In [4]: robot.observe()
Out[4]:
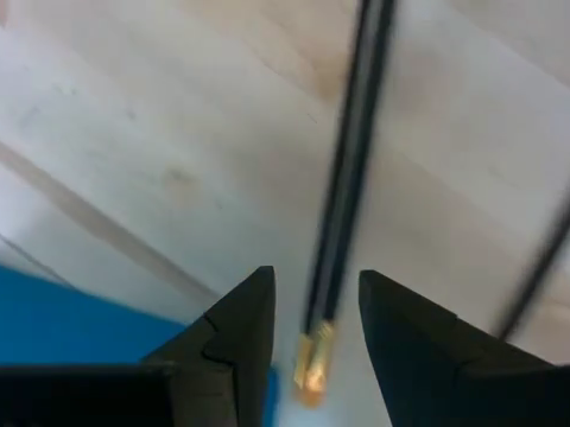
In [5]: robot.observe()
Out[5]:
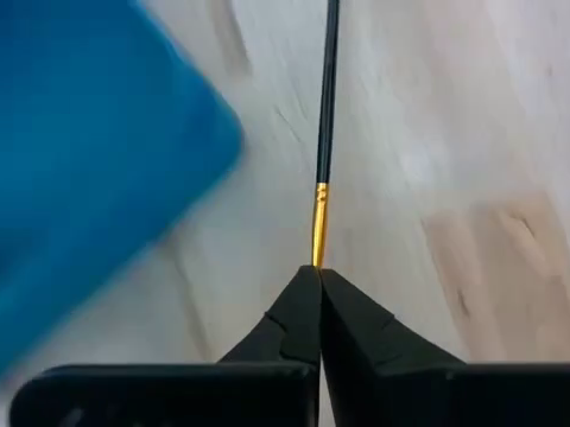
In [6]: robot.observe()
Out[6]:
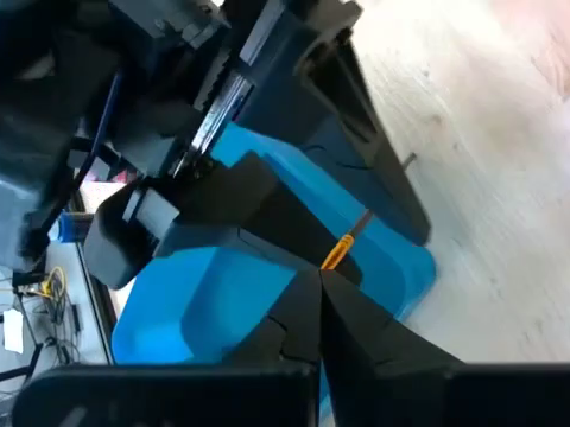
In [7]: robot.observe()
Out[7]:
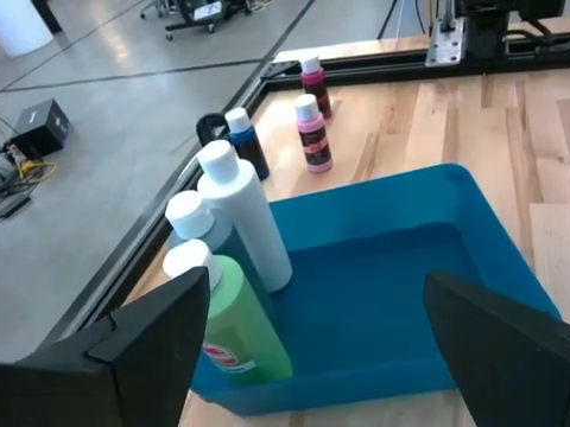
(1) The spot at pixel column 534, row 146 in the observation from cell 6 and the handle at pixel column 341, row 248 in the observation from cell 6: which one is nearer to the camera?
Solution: the handle at pixel column 341, row 248 in the observation from cell 6
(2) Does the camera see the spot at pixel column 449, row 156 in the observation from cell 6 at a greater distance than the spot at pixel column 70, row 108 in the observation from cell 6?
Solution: yes
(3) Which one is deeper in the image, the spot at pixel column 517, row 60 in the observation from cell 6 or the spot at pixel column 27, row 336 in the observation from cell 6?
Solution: the spot at pixel column 27, row 336 in the observation from cell 6
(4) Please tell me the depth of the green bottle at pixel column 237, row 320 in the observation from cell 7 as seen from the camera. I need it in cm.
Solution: 23.3 cm
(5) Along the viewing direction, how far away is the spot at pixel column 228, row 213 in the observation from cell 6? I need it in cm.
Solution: 14.7 cm
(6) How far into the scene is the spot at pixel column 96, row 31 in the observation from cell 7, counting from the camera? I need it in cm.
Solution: 519.0 cm
